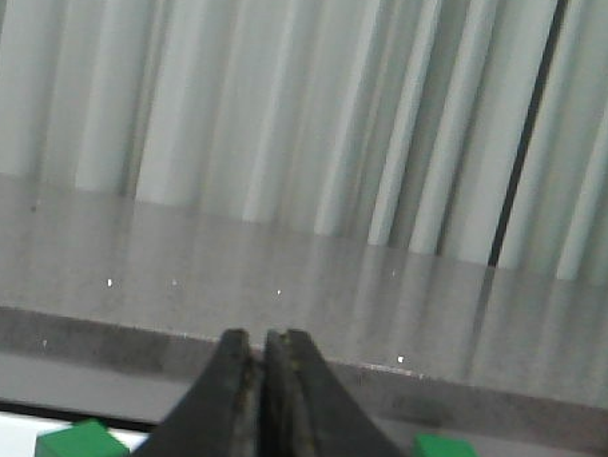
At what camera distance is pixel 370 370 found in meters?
0.59

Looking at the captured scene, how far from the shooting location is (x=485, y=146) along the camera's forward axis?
122.4 cm

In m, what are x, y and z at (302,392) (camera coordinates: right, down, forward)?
(0.000, 0.024, 0.097)

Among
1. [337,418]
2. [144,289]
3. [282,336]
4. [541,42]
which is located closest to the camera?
[337,418]

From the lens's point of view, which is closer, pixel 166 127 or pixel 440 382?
pixel 440 382

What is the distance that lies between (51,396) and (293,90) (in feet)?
2.46

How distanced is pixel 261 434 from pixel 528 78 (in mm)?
1206

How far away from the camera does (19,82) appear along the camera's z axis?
1122mm

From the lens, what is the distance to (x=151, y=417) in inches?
23.05

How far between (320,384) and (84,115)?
1127 mm

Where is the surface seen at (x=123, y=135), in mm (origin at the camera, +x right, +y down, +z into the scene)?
(-328, -169, 1180)

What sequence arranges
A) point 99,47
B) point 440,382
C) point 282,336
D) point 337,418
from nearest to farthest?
point 337,418 < point 282,336 < point 440,382 < point 99,47

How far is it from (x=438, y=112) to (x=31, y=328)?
88.0cm

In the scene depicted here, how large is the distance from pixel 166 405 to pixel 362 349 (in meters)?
0.19

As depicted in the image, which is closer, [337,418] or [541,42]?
[337,418]

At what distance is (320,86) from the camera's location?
119.4 centimetres

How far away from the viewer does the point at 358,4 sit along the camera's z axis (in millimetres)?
1154

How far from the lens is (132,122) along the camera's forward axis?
1.19 m

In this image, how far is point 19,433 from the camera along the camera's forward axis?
53.7 centimetres

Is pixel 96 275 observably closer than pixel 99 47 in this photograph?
Yes

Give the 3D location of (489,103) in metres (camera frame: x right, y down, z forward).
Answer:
(0.339, -0.228, 1.221)

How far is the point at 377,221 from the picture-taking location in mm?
1223

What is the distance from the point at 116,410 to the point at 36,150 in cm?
72.9
